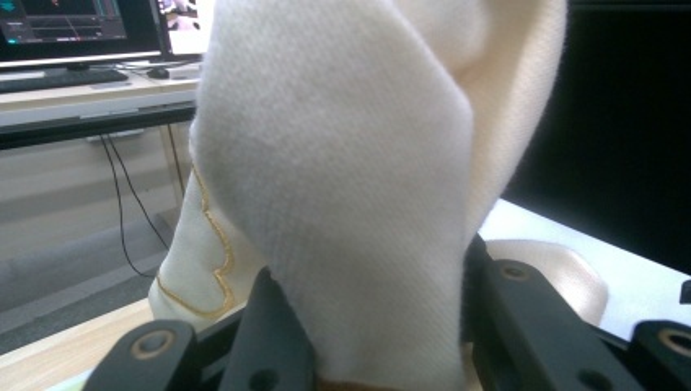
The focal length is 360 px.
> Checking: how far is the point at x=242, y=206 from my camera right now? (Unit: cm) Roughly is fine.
about 6 cm
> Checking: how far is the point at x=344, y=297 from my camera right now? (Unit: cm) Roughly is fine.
about 6 cm
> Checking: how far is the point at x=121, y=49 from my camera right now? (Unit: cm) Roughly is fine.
about 135 cm
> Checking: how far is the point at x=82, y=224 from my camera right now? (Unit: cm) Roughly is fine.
about 122 cm
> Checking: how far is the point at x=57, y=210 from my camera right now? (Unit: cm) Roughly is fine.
about 116 cm
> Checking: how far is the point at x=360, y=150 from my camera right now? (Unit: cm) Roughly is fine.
about 6 cm
